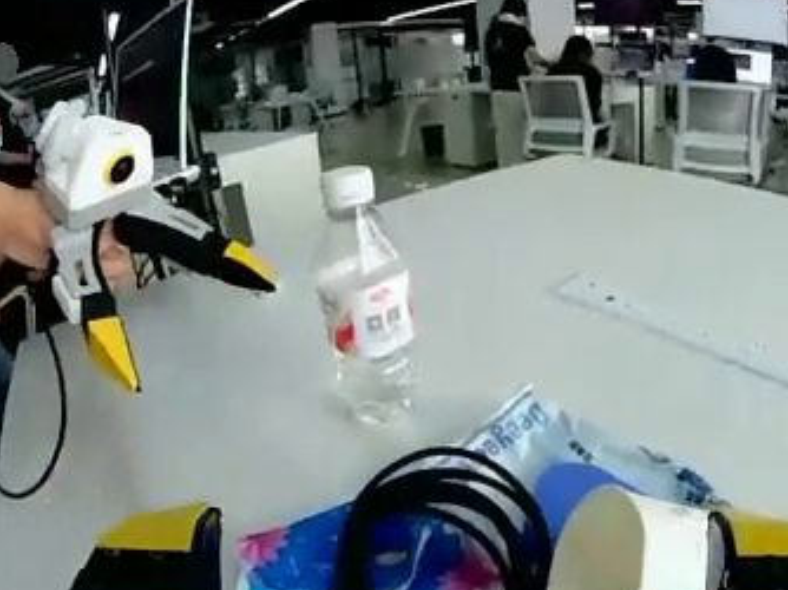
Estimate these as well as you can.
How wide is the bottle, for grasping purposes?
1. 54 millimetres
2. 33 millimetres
1.
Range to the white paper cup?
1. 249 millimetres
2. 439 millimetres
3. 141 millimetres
3.
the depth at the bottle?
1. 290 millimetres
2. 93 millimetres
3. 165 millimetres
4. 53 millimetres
1.
